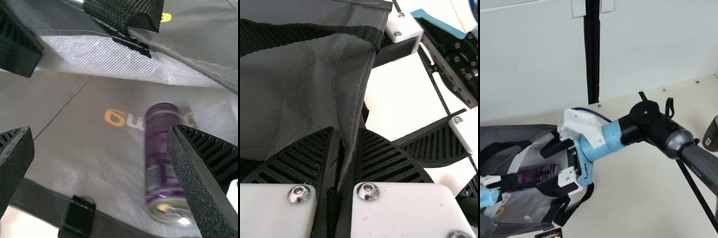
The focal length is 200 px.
Query: distance from camera to the can near (156, 149)?
Result: That's 0.248 m.
Query: Depth reading at the spot at pixel (161, 61)?
Result: The camera is 0.131 m from the spot at pixel (161, 61).
Query: Which lies at the greater depth: the spot at pixel (161, 45) or the spot at pixel (153, 131)?
Result: It would be the spot at pixel (153, 131).
Query: Distance of the spot at pixel (10, 190) from the lens?
Result: Looks like 0.085 m.
Query: what is distance between the spot at pixel (73, 104) and the spot at pixel (161, 45)
Result: Close to 0.248 m.
